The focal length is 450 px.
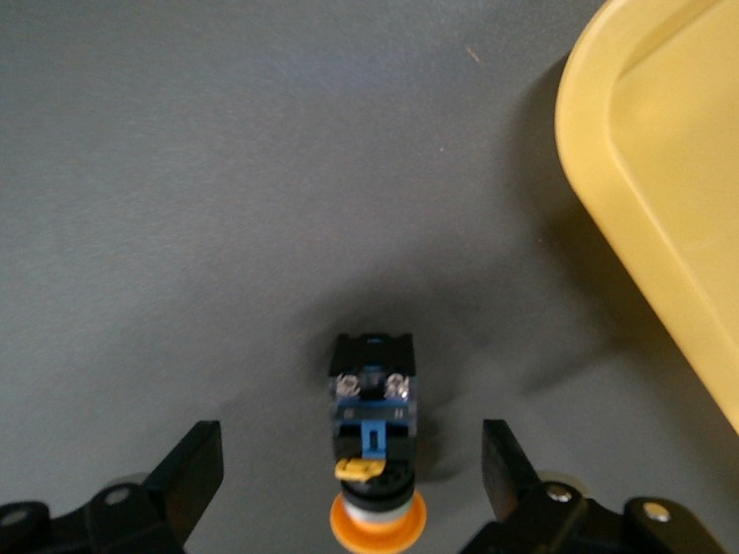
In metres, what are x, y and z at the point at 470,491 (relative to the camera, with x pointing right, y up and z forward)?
(0.045, -0.097, 0.202)

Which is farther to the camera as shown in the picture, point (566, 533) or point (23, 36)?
point (23, 36)

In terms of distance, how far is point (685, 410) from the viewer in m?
0.186

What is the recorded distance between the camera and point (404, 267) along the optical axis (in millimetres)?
171

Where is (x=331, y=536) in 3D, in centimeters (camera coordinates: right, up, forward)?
(-1.9, -12.2, 21.1)

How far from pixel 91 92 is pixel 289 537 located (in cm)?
20.5

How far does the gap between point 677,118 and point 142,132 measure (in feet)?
0.611

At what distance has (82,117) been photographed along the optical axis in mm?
157

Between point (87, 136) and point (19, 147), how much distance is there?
0.085 feet

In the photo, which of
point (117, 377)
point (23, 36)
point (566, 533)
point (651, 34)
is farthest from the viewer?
point (117, 377)

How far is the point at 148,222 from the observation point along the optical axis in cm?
16.8

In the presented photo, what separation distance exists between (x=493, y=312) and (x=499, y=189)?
4.7 cm

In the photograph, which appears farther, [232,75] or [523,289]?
[523,289]

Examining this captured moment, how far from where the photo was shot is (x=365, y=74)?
151 mm

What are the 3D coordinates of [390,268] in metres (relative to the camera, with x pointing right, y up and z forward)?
(0.007, 0.004, 0.171)

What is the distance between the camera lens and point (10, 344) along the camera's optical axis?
0.184 meters

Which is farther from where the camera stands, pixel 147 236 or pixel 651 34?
pixel 147 236

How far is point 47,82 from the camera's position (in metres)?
0.154

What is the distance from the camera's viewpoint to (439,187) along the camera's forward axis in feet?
0.530

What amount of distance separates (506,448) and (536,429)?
7.4cm

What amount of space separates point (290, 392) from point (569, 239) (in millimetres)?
127

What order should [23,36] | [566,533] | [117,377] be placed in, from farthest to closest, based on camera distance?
[117,377], [23,36], [566,533]

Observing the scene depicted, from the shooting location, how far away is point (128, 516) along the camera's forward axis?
0.317ft
